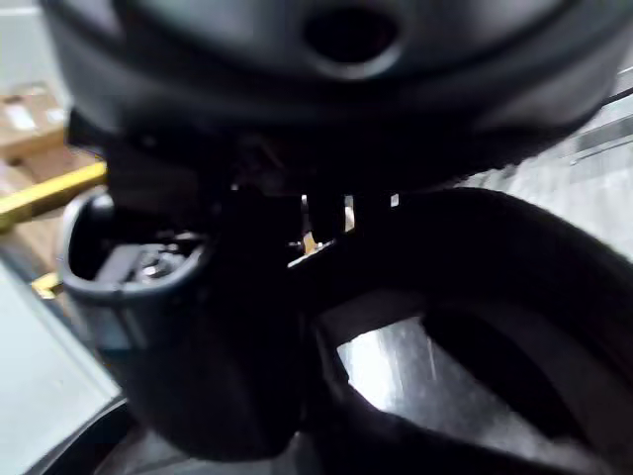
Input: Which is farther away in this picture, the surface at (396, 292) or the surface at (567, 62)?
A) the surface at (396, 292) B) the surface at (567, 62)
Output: A)
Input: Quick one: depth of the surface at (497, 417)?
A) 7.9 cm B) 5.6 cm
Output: A)
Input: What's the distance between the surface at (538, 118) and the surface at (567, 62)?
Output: 0.9 cm
